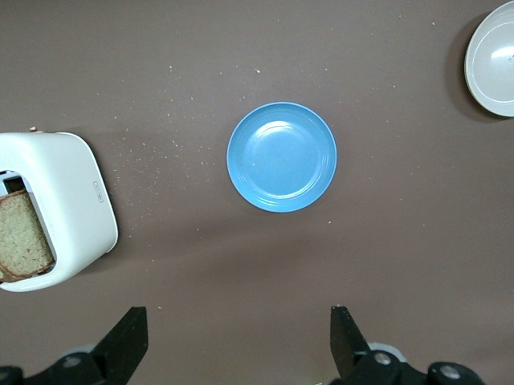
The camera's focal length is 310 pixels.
Q: If the robot turns its camera a little to the right, does the toaster move toward the middle of the view?
A: No.
Q: Would shoving the toaster rightward bring it closer to the middle of the picture?
A: Yes.
